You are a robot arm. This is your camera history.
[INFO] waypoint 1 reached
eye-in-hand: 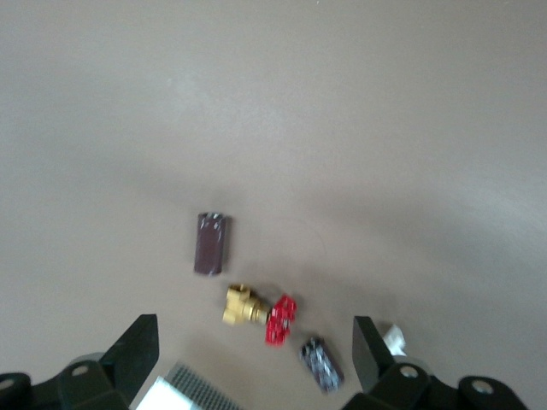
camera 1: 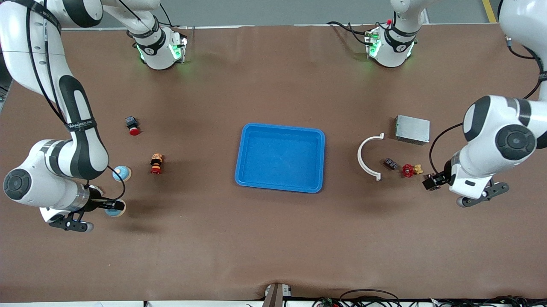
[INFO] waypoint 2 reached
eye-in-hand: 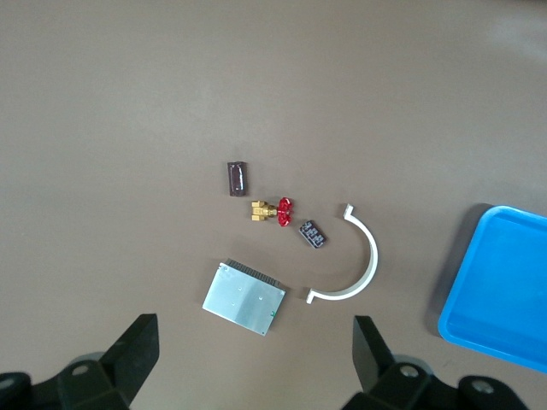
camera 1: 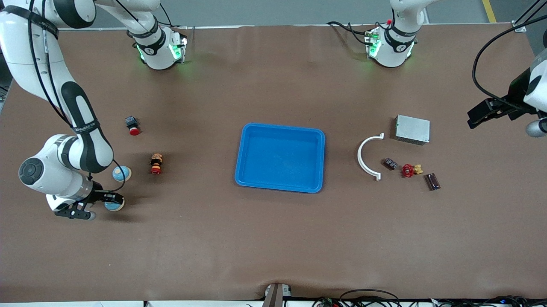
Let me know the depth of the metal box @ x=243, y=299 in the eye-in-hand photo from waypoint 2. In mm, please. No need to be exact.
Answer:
612 mm.
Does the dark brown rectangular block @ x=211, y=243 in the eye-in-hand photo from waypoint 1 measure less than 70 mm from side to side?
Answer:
Yes.
